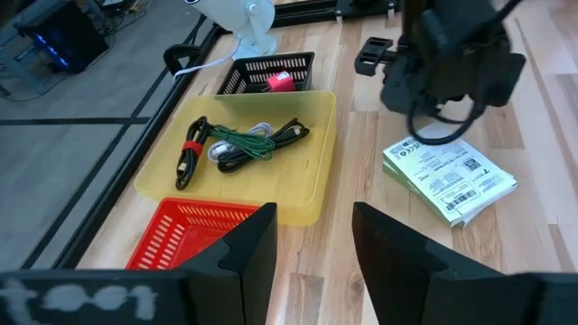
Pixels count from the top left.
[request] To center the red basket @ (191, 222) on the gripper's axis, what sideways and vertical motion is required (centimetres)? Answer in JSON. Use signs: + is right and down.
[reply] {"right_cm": -14.7, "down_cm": 15.5}
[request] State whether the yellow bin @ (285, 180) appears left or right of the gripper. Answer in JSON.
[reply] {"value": "left"}
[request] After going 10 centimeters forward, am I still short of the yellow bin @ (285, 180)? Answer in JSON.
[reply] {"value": true}
